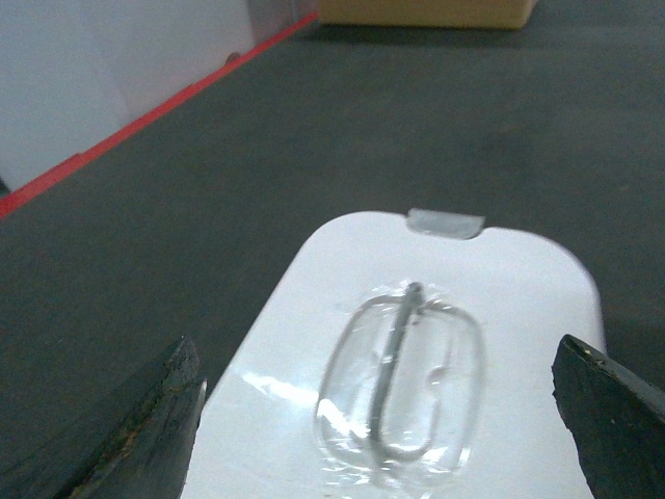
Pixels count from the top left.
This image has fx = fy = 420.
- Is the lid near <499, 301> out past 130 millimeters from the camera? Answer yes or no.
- yes
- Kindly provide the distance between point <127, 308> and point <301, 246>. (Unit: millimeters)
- Estimated: 171 millimeters.
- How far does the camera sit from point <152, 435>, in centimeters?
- Estimated at 7.6 centimeters.
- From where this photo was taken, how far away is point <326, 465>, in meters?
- Approximately 0.242 meters.
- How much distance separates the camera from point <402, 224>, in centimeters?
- 36.4 centimeters or so.
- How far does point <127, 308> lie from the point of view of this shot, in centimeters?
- Looks like 37.9 centimeters.
